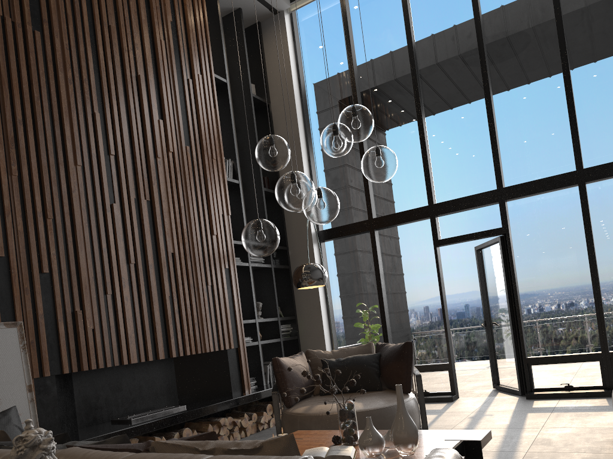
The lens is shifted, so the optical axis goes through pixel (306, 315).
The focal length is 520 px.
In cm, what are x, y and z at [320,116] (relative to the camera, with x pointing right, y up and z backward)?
(21, 290, -764)

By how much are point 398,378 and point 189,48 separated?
14.7ft

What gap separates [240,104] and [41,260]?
14.0ft

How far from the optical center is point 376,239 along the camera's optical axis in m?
7.19

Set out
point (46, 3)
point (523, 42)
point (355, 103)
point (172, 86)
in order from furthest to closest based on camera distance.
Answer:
point (355, 103)
point (523, 42)
point (172, 86)
point (46, 3)

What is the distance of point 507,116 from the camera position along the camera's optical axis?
20.7ft

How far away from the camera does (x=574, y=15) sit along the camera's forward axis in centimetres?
589

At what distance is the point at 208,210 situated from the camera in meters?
6.08

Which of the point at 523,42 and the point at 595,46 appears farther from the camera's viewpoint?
the point at 523,42

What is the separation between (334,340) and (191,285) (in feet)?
8.72

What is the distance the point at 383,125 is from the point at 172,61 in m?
2.87

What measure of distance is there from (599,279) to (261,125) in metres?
5.04

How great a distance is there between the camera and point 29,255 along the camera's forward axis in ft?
13.7

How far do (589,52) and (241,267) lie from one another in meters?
4.74

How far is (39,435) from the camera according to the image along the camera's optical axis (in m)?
1.33

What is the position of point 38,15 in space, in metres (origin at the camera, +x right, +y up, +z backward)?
(-2.31, 2.58, -4.51)

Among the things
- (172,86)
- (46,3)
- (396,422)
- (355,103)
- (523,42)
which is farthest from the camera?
(355,103)

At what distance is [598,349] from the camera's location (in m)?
5.90

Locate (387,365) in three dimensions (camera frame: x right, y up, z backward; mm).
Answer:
(811, -509, -5237)

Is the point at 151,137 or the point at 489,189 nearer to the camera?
the point at 151,137

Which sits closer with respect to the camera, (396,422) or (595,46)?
(396,422)

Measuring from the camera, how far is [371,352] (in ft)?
18.9

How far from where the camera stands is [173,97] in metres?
5.79
